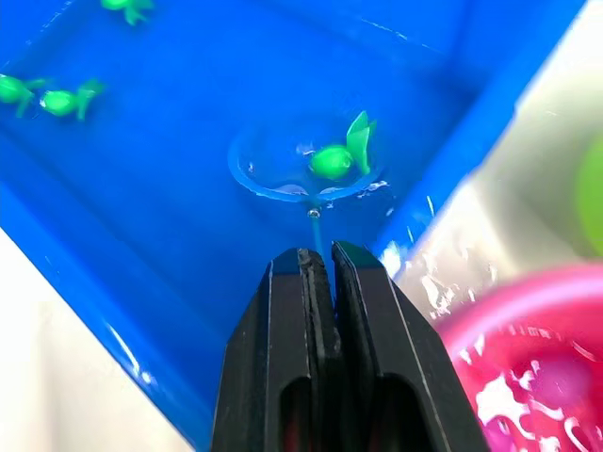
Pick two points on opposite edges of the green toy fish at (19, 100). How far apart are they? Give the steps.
Physical size ≈ 2.2 cm
Edges: (18, 117), (22, 81)
Apparent size = √((22 − 18)² + (117 − 81)²) = 36 px
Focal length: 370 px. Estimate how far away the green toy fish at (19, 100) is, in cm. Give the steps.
Depth = focal length × physical size / apparent size = 370 × 2.2 / 36 = 22.6 cm
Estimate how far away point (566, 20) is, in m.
0.125
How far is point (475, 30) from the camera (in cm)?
16.9
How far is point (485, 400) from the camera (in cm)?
14.7
